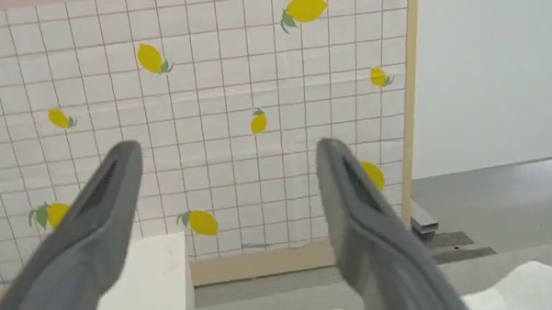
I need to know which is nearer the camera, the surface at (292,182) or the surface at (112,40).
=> surface at (112,40)
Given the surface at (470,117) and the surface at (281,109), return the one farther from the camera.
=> surface at (470,117)
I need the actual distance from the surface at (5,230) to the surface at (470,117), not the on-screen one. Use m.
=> 1.086
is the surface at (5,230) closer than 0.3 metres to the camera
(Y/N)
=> N.
